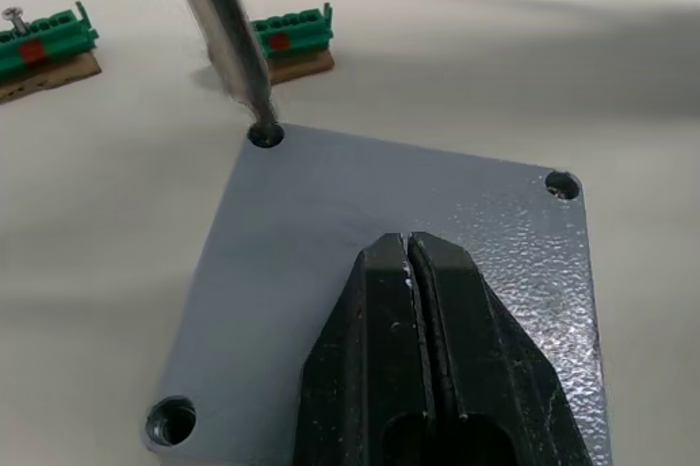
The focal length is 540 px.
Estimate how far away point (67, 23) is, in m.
0.188
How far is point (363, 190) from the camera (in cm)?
10.9
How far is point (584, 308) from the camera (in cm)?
9.6
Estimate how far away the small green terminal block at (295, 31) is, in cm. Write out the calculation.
Real size ≈ 1.5 cm
Endpoints: (291, 14), (301, 55)
Size in pixels = √((301 − 291)² + (55 − 14)²) = 42 px
Distance = focal length × real size ÷ size in pixels = 540 × 1.5 ÷ 42 = 19.3 cm
